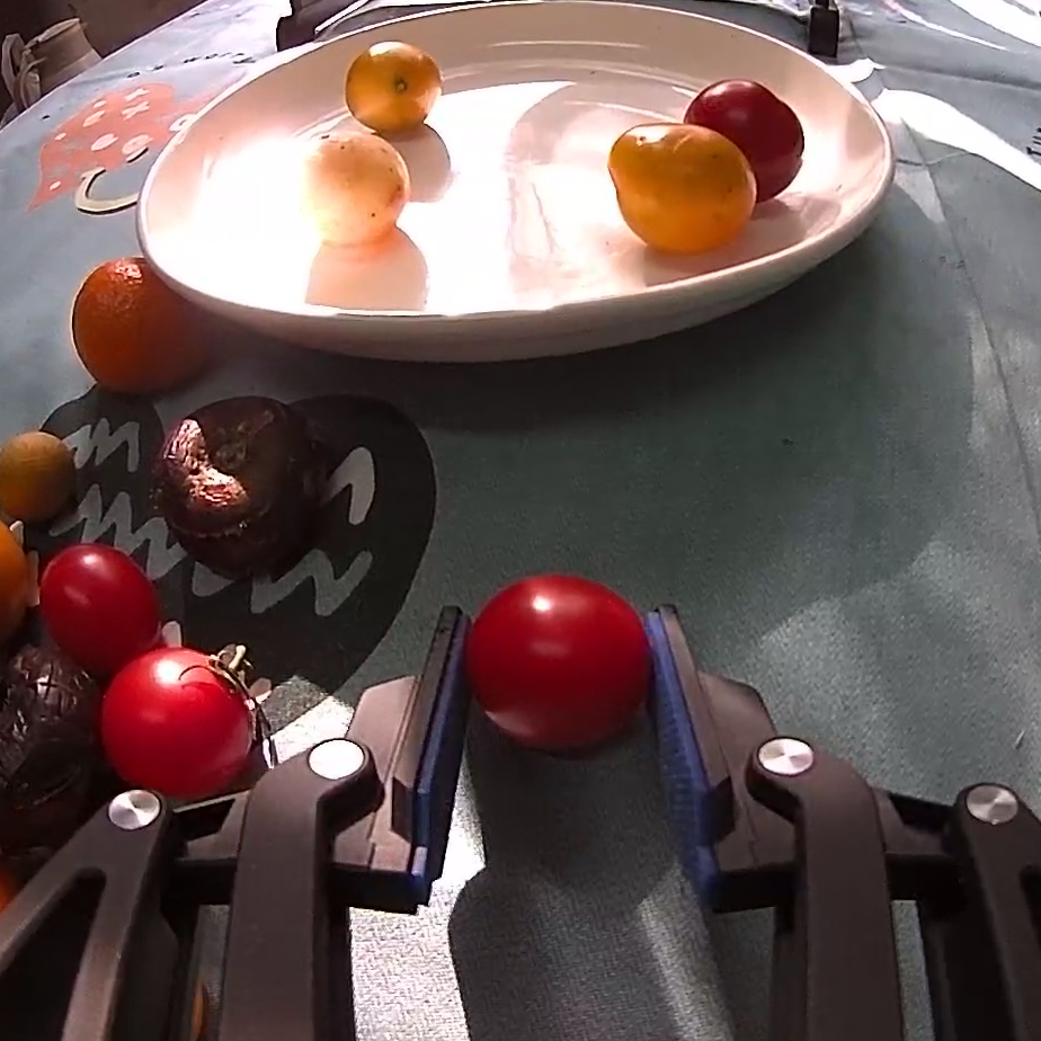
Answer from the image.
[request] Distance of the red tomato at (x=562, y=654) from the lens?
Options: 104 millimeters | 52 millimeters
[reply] 104 millimeters
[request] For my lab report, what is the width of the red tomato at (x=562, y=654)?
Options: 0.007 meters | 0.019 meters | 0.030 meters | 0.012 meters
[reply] 0.030 meters
